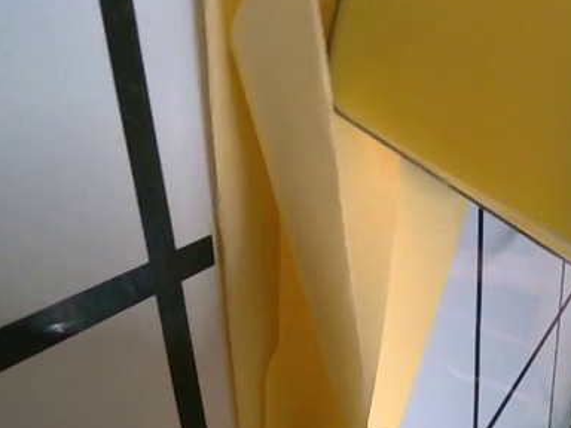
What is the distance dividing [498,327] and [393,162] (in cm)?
9.5

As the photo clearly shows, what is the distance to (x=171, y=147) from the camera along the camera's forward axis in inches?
2.65

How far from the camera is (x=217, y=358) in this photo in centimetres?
7.7

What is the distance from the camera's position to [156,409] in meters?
0.07

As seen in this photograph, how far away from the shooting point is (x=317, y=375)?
0.277 ft

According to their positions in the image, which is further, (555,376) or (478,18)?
(555,376)

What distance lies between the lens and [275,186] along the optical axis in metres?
0.07

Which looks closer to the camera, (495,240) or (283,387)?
(283,387)

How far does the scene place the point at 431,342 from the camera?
0.437 ft

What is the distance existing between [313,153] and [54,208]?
0.03 m

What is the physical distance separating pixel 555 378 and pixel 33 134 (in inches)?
10.37

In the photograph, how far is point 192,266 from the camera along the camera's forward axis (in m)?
0.07

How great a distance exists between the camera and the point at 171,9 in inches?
2.58

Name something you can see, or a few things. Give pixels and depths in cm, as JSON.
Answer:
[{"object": "paper", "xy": [321, 204], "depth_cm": 7.0}]

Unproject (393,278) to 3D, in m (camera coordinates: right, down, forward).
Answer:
(0.021, 0.013, 0.112)

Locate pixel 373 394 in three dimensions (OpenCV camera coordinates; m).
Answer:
(0.017, 0.036, 0.113)

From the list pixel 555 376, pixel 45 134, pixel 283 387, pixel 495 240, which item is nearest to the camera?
pixel 45 134

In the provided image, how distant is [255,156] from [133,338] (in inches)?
1.04
